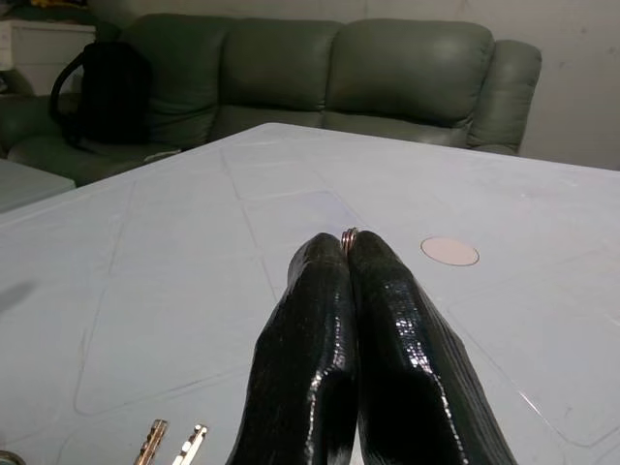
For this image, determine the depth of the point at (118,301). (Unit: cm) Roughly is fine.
Roughly 25 centimetres.
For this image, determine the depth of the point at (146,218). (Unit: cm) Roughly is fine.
Roughly 36 centimetres.
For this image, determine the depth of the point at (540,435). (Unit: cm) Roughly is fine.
Roughly 18 centimetres.
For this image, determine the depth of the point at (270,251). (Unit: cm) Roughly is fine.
Roughly 32 centimetres.
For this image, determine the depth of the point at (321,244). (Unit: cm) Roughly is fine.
Roughly 9 centimetres.
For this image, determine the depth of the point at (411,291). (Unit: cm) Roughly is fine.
Roughly 7 centimetres.
